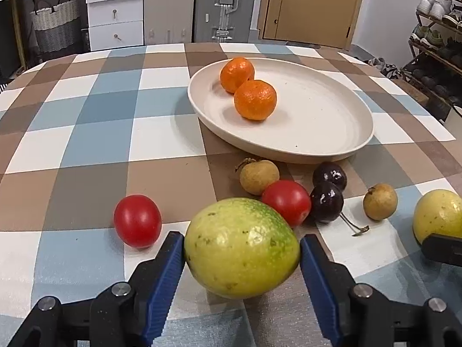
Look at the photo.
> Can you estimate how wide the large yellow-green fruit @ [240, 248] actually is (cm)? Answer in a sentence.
For the large yellow-green fruit @ [240, 248], the width is 4.6 centimetres.
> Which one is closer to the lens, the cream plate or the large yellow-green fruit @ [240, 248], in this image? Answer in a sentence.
Of the large yellow-green fruit @ [240, 248] and the cream plate, the one nearer the lens is the large yellow-green fruit.
